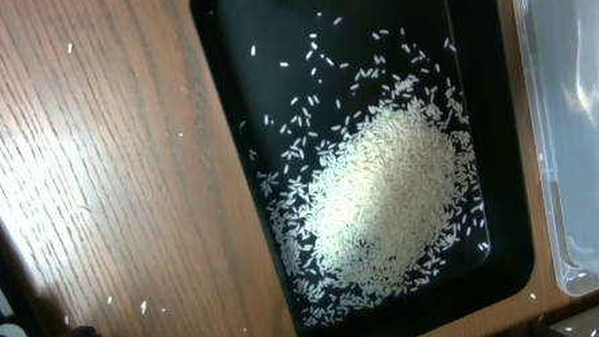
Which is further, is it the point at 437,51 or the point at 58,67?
the point at 437,51

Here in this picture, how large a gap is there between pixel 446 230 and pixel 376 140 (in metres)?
0.096

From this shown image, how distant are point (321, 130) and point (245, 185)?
6.6cm

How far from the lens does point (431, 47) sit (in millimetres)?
316

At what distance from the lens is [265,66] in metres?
0.292

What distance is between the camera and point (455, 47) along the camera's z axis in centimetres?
31.9

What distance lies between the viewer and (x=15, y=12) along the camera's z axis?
0.852ft

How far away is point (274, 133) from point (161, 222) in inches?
3.84

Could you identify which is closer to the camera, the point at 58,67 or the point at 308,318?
the point at 58,67

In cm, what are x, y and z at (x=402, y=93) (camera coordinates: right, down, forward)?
(7.4, -5.4, 31.5)

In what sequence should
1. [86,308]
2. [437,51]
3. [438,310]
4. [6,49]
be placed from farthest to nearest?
[438,310]
[437,51]
[86,308]
[6,49]

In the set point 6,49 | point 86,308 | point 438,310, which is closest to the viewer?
point 6,49

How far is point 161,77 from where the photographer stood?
0.282 metres

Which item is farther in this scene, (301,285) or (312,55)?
(301,285)

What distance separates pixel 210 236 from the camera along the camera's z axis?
30.5 cm

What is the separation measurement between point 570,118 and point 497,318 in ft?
0.582

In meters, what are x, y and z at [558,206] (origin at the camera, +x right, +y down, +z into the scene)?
(0.216, 0.031, 0.358)

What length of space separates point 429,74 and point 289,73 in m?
0.103

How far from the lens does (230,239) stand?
308 mm

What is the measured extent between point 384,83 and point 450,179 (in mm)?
91

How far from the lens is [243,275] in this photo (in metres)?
0.314

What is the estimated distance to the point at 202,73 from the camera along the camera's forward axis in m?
0.287

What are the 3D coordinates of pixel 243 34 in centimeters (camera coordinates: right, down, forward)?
(-3.6, -8.6, 28.6)
